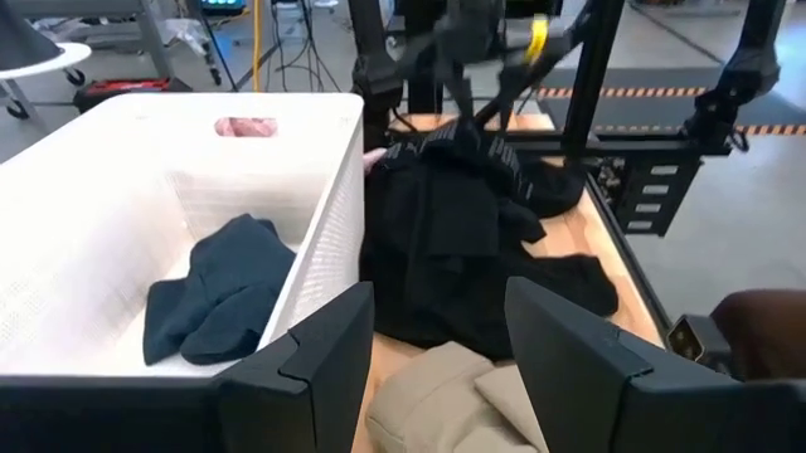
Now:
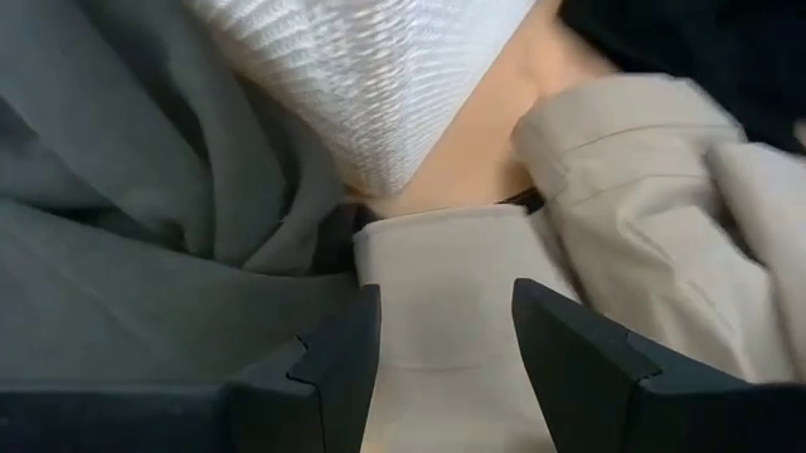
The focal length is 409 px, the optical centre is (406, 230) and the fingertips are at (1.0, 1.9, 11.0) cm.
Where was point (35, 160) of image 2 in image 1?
out of view
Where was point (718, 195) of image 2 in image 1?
[492, 409]
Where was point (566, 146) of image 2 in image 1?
[395, 423]
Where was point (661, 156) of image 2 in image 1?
[451, 402]
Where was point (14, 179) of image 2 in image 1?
out of view
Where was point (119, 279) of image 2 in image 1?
out of view
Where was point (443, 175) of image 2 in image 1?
out of view
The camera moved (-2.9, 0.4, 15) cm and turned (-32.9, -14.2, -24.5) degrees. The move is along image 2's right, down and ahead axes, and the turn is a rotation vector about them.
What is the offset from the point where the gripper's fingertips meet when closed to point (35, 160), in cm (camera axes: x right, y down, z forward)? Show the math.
Match in image 1: out of view, so can't triangulate
Depth ≈ 11.9 cm
Right of the camera = (x − centre x) × depth ÷ focal length = (35 − 406) × 11.9 ÷ 409 = -10.8 cm
Down from the camera = (y − centre y) × depth ÷ focal length = (160 − 230) × 11.9 ÷ 409 = -2.0 cm
Offset = (right, down, depth) − fingertips = (-10.8, -2.0, 11.9) − (1.0, 1.9, 11.0) = (-11.8, -3.9, 0.9) cm
Between the fingers? no
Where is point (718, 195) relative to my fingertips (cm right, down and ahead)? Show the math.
Match in image 1: (492, 409)
Lens distortion: small
Corrected for the turn = (492, 409) rotated by (32.9, 14.2, 24.5) degrees = (558, 213)
Parallax in x = 558 − 718 = -160 px
Pixels from centre = 558 − 406 = 152 px
Depth = (focal length × move right − pixels from centre × move ahead) ÷ parallax = (409 × (-2.9) − 152 × 15) ÷ (-160) = (-1186.1 − 2280) ÷ (-160) = -3466.1 ÷ (-160) = 21.7 cm
Right of the camera ≈ 16.8 cm
Down from the camera ≈ -1.9 cm
Offset = (right, down, depth) − fingertips = (16.8, -1.9, 21.7) − (1.0, 1.9, 11.0) = (15.8, -3.8, 10.7) cm
Between the fingers? no
